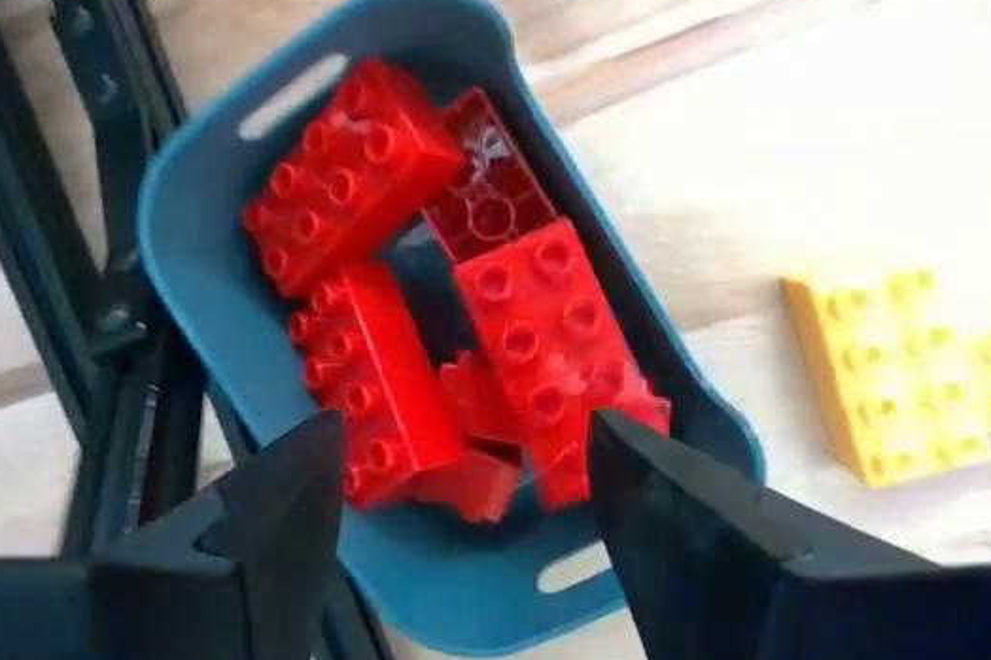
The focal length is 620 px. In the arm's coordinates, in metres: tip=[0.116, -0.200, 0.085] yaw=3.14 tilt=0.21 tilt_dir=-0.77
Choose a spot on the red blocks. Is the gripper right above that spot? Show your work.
Red blocks: at (522, 343)
Where the gripper would land: (484, 372)
Offset right in the image ≈ 0.009 m
Offset up in the image ≈ 0.007 m
Image right, in the arm's axes = (cos(yaw), sin(yaw)) = (cos(3.14), sin(3.14)) = (-1.000, 0.002)
Image up, in the arm's axes = (-sin(yaw), cos(yaw)) = (-0.002, -1.000)
Move = offset right × image right + offset up × image up = 0.009 × (-1.000, 0.002) + 0.007 × (-0.002, -1.000) = (-0.009, -0.007) m
New position = tip + move = (0.116, -0.200) + (-0.009, -0.007) = (0.107, -0.207) m
Length of the move = √((-0.009)² + (-0.007)²) = 0.011 m
Lined up (within 0.02 m)? 0.011 < 0.02, so yes
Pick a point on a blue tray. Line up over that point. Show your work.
Blue tray: at (195, 271)
Where the gripper would land: (484, 372)
Offset right in the image ≈ -0.077 m
Offset up in the image ≈ 0.025 m
Image right, in the arm's axes = (cos(yaw), sin(yaw)) = (cos(3.14), sin(3.14)) = (-1.000, 0.002)
Image up, in the arm's axes = (-sin(yaw), cos(yaw)) = (-0.002, -1.000)
Move = offset right × image right + offset up × image up = -0.077 × (-1.000, 0.002) + 0.025 × (-0.002, -1.000) = (0.077, -0.025) m
New position = tip + move = (0.116, -0.200) + (0.077, -0.025) = (0.193, -0.225) m
Length of the move = √(0.077² + (-0.025)²) = 0.081 m
Lined up already (within 0.02 m)? 0.081 ≥ 0.02, so no
